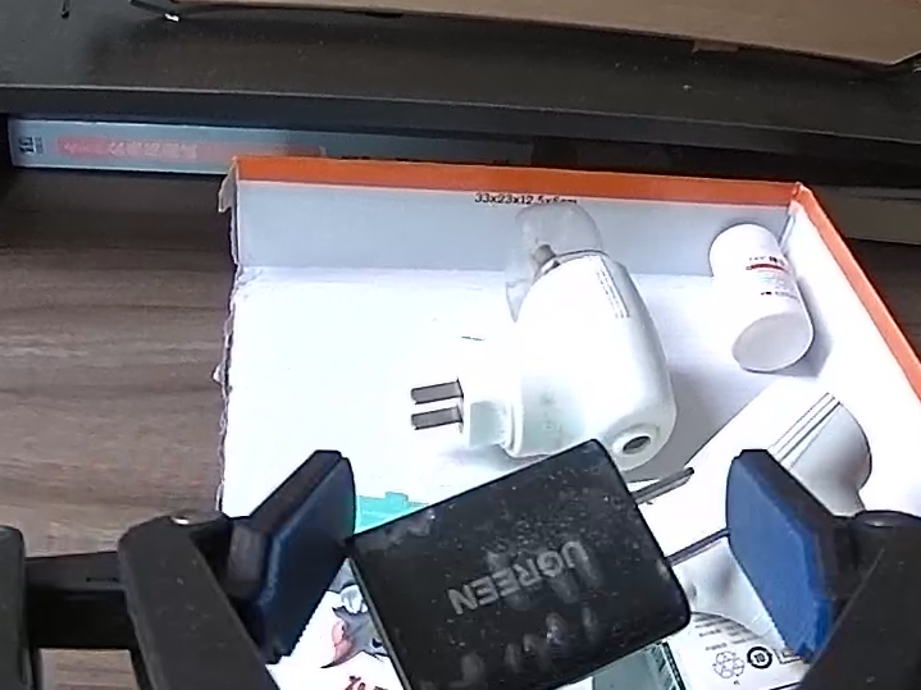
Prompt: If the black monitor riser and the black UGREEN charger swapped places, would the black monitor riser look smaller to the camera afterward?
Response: no

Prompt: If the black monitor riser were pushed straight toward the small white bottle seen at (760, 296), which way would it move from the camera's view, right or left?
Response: right

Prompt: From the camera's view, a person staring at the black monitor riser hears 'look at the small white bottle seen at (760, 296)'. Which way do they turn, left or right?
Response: right

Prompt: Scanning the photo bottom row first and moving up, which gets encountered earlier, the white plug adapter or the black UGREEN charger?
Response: the black UGREEN charger

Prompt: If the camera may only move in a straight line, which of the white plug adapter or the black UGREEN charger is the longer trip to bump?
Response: the white plug adapter

